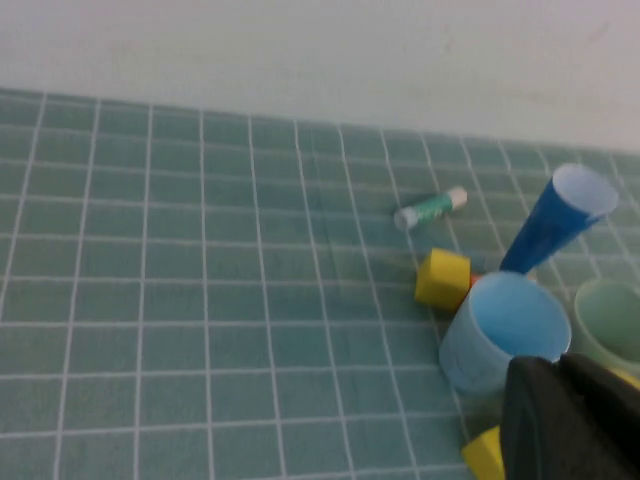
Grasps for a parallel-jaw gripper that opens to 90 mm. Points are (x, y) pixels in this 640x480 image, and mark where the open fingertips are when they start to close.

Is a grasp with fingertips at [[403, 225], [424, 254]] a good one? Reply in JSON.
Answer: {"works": false, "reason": "finger_hits_object"}

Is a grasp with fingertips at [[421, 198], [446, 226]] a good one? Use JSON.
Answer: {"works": true}

